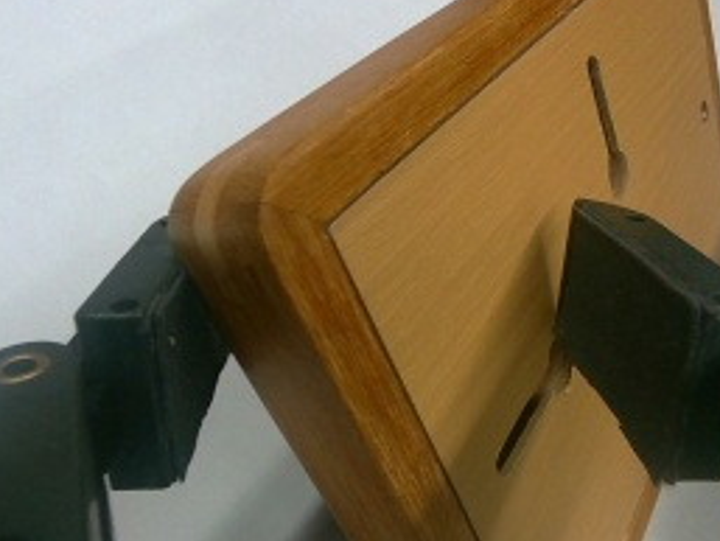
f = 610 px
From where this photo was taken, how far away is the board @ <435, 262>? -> It's 83 millimeters away.
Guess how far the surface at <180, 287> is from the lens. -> 78 millimeters.
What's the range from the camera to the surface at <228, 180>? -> 73 millimeters.
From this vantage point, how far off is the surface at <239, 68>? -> About 216 millimeters.
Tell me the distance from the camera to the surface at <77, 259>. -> 159 millimeters or so.
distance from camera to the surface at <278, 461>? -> 144 millimeters or so.
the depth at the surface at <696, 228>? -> It's about 179 millimeters away.
